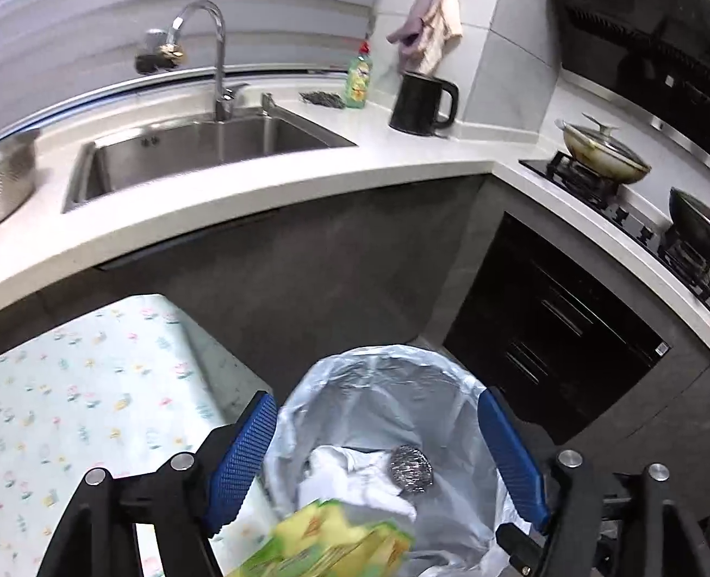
Would you say the surface at (269, 290) or the surface at (465, 89) is farther from the camera?
(a) the surface at (269, 290) (b) the surface at (465, 89)
b
distance camera the surface at (220, 319)
(a) 10.3 centimeters (b) 18.3 centimeters (c) 58.0 centimeters (d) 32.6 centimeters
c
the depth at the surface at (312, 322)?
(a) 164.8 centimeters (b) 16.7 centimeters (c) 76.9 centimeters (d) 35.9 centimeters
c
Give me the difference in range between the surface at (646, 408) and the surface at (484, 535), the first being farther.
(a) 37.3 centimeters (b) 20.1 centimeters
a
distance from camera to the surface at (195, 178)?
(a) 45.7 centimeters (b) 31.0 centimeters
a
